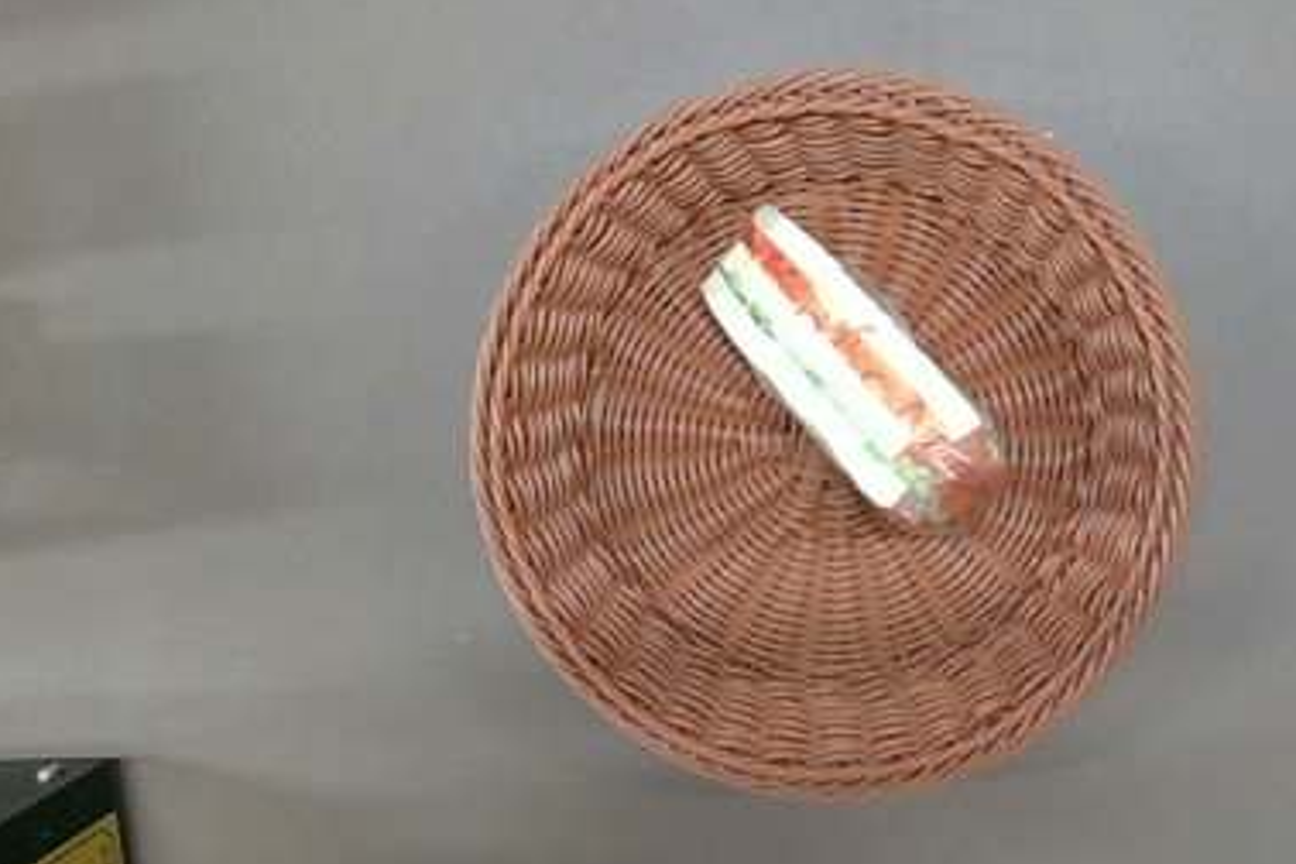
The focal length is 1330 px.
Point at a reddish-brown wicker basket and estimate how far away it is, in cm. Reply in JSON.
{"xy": [800, 646], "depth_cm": 59.3}
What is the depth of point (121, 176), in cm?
58.4
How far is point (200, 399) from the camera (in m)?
0.600
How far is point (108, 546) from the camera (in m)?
0.612
